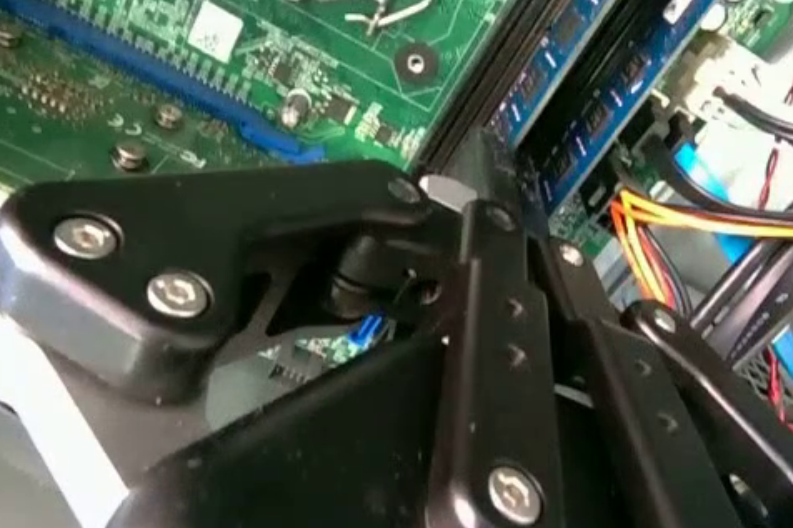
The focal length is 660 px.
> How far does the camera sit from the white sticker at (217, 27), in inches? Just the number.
7.0
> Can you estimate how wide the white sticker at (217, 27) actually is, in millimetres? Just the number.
12
